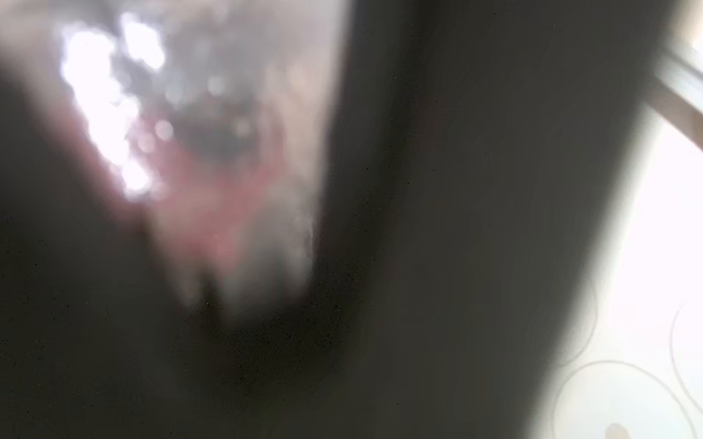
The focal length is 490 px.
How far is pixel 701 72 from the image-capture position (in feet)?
1.306

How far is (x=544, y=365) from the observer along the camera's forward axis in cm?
6.1

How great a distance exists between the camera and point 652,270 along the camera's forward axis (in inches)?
16.81

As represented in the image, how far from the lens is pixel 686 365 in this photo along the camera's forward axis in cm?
39.8

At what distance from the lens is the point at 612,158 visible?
42mm

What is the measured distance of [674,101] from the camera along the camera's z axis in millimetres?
438

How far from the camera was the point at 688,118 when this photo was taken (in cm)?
42.7
